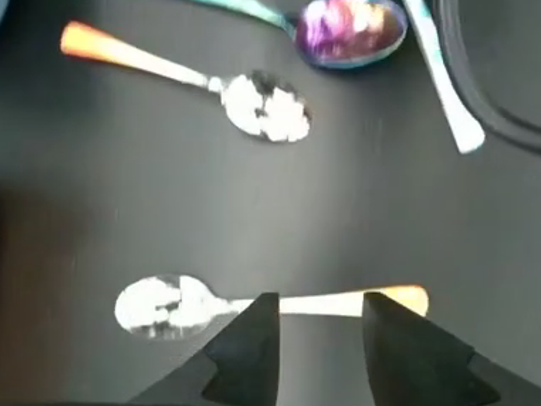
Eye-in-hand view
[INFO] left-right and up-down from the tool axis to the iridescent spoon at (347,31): Right 3cm; up 7cm
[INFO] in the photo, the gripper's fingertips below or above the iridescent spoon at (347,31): Below
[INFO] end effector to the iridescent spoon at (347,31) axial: 17cm
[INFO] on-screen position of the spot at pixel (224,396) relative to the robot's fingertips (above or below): Below
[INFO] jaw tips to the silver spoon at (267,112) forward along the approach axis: 18cm
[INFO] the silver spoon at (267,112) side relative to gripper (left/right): Left
